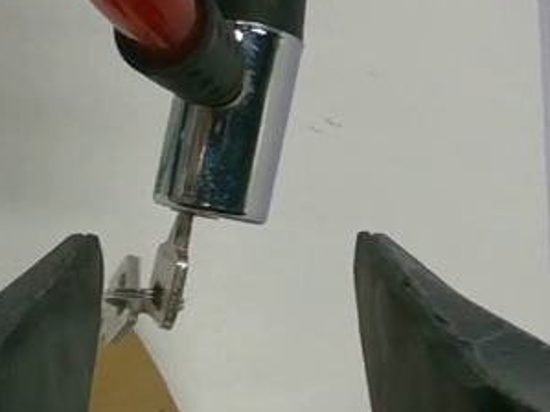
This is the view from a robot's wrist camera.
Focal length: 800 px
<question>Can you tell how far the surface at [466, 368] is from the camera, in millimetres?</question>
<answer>That's 86 millimetres.</answer>
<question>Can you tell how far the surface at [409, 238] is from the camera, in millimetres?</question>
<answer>That's 512 millimetres.</answer>
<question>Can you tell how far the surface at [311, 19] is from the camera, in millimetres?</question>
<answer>That's 468 millimetres.</answer>
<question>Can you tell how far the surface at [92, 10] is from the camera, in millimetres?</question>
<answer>That's 368 millimetres.</answer>
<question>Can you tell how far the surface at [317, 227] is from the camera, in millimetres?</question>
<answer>That's 457 millimetres.</answer>
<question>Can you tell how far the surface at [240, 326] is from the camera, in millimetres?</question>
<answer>That's 414 millimetres.</answer>
